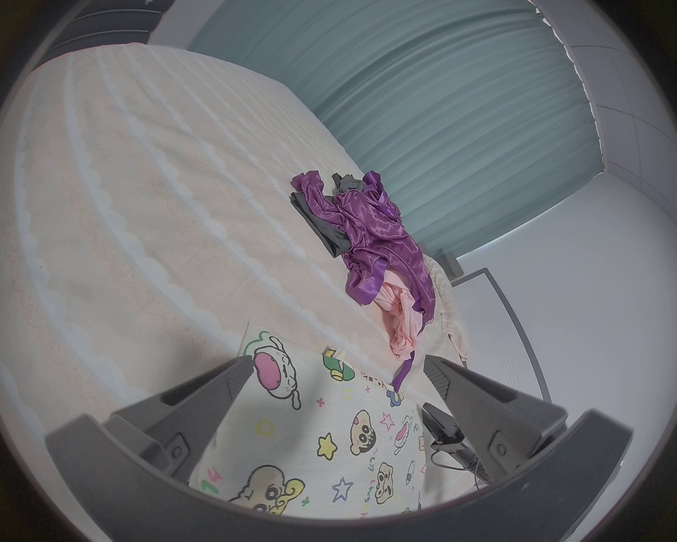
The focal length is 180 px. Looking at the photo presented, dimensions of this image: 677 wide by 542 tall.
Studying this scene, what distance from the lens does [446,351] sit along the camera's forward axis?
2.192ft

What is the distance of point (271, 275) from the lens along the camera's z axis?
0.651ft

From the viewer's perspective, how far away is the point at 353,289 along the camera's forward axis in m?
0.298

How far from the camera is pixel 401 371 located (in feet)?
1.026

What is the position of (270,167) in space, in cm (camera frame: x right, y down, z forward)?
(-11.8, -18.6, 29.0)

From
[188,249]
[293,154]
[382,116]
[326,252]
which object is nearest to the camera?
[188,249]

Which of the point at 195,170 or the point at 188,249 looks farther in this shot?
the point at 195,170

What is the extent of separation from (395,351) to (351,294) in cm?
14.8

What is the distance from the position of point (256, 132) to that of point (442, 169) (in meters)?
1.385

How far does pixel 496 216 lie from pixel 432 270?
896mm

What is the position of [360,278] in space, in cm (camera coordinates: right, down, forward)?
(4.0, 1.2, 31.7)

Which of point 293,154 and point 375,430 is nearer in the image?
point 375,430

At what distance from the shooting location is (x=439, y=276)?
115.3 cm

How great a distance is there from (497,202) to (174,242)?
1.938 meters

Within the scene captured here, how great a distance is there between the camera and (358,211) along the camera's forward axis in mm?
348

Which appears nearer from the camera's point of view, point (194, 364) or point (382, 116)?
point (194, 364)

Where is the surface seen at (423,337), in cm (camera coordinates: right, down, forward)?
(25.8, 19.9, 50.1)

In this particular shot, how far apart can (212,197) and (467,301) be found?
1.644 m

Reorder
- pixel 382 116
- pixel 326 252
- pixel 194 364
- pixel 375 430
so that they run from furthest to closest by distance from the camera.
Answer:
pixel 382 116 > pixel 326 252 > pixel 375 430 > pixel 194 364

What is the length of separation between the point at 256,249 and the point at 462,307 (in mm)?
1551

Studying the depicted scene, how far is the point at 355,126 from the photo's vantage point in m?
1.108

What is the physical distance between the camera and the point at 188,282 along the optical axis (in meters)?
0.123

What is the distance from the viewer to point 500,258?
1270 millimetres
